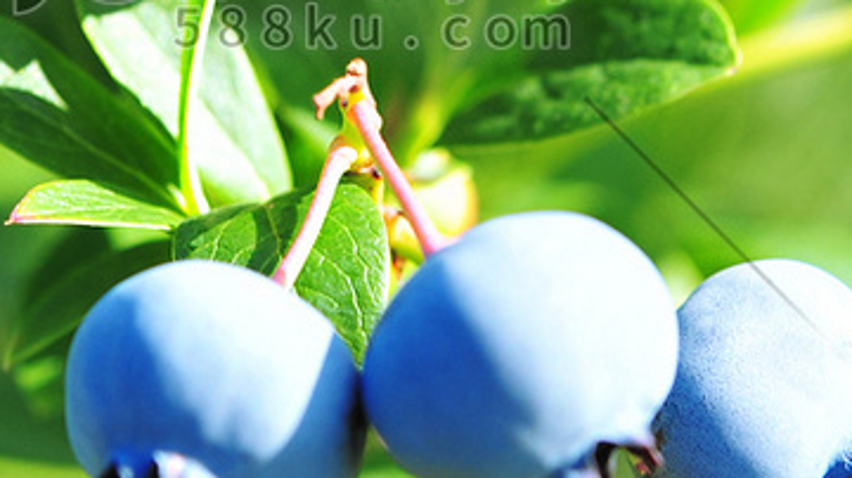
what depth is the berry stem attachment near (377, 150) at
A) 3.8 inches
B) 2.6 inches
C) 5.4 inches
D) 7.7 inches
C
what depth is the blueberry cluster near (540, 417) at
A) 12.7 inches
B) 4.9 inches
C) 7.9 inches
B
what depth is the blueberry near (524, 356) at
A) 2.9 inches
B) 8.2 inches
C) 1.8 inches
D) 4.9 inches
D
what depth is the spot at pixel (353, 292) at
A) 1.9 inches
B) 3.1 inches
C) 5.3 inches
C
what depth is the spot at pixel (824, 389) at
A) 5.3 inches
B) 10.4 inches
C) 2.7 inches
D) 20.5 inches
A
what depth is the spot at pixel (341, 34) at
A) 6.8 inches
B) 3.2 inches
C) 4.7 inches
A
